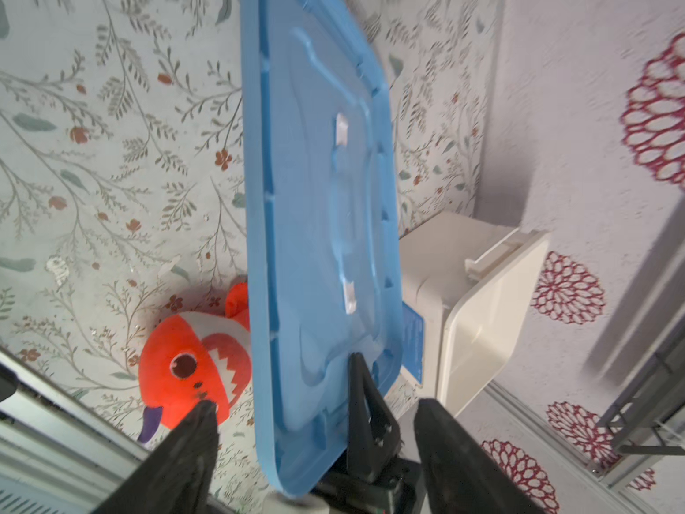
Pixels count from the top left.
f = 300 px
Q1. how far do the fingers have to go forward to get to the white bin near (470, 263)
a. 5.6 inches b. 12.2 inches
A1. b.

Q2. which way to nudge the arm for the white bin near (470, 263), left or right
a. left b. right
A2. b.

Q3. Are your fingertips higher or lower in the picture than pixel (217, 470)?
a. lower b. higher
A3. b.

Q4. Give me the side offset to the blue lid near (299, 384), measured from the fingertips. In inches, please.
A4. 0.5 inches left

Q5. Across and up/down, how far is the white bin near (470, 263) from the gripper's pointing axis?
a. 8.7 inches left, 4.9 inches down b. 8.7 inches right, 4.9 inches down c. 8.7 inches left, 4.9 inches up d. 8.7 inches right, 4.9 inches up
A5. b.

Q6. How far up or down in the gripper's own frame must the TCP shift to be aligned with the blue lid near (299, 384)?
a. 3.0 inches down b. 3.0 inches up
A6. a.

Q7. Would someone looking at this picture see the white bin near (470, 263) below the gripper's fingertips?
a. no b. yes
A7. a.

